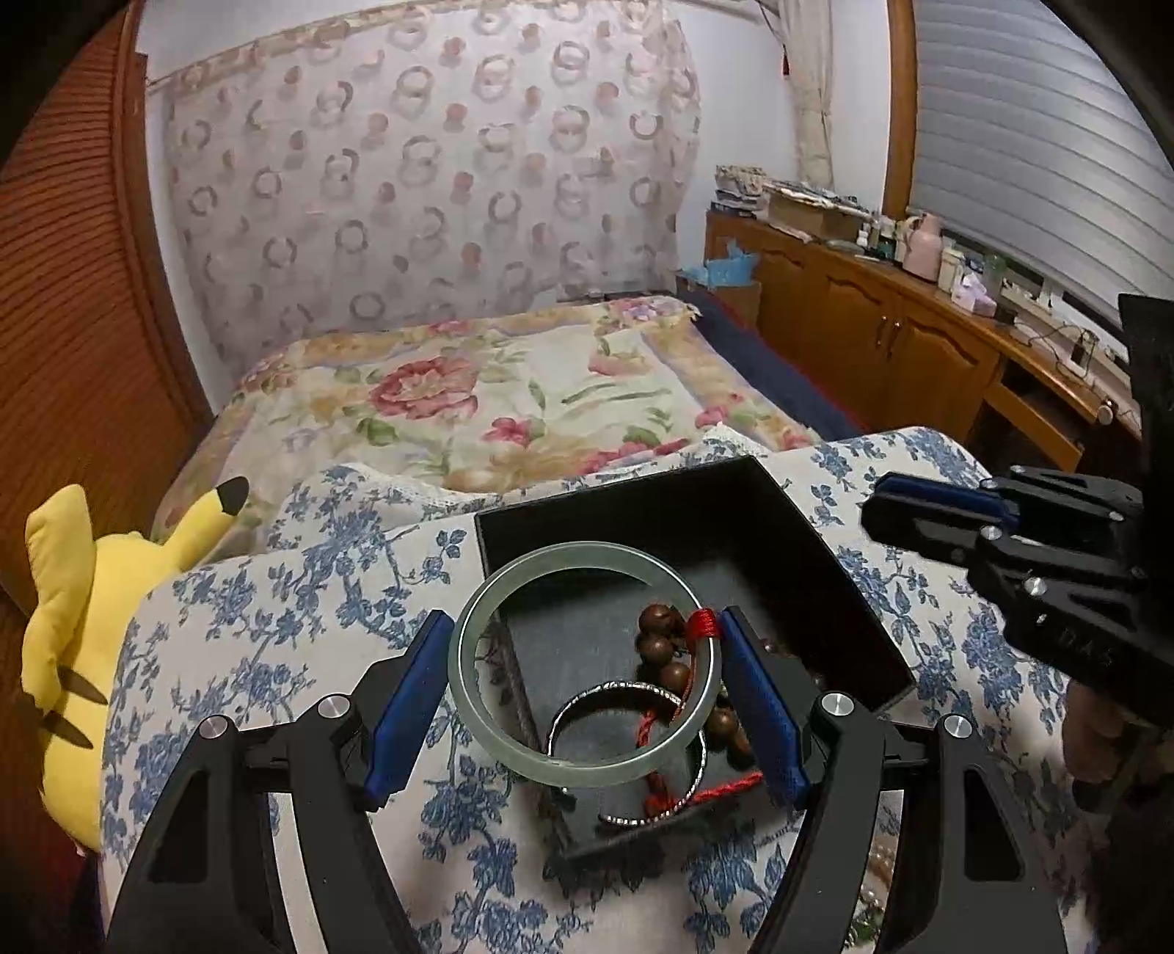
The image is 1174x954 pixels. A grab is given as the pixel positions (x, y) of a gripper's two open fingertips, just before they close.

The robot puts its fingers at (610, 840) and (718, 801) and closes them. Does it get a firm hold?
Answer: No

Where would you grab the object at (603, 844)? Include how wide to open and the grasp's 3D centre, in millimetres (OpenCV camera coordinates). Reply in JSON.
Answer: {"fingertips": [[651, 786], [660, 871]], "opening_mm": 31, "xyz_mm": [22, 105, 115]}

